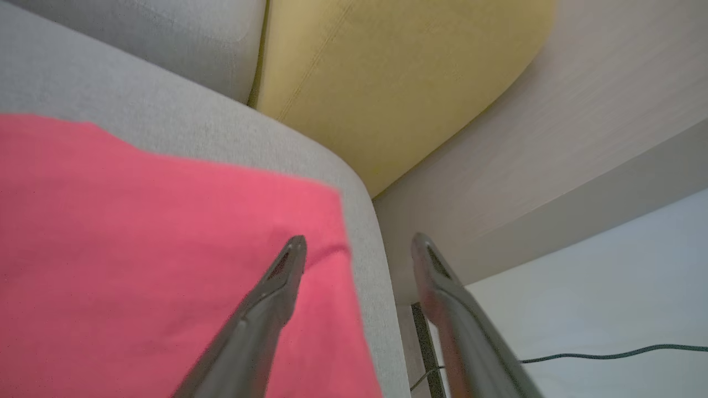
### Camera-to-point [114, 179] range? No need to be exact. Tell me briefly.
It's 0.18 m away.

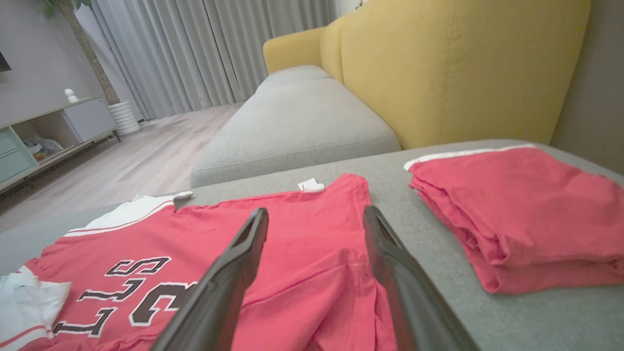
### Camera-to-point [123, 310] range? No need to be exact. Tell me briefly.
It's 0.20 m away.

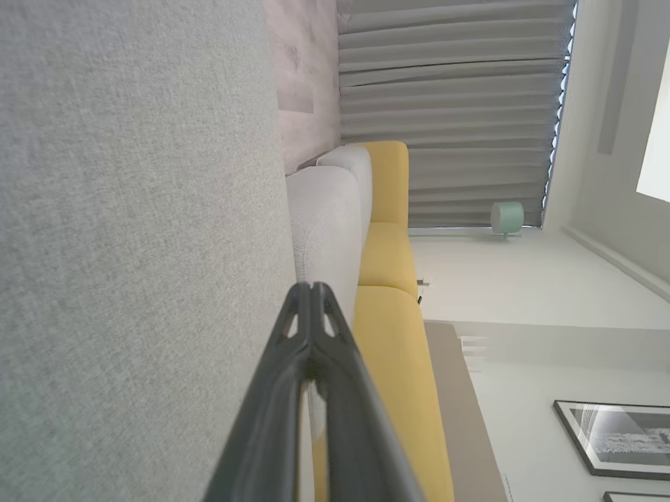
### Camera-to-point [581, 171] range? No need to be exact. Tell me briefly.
It's 3.35 m away.

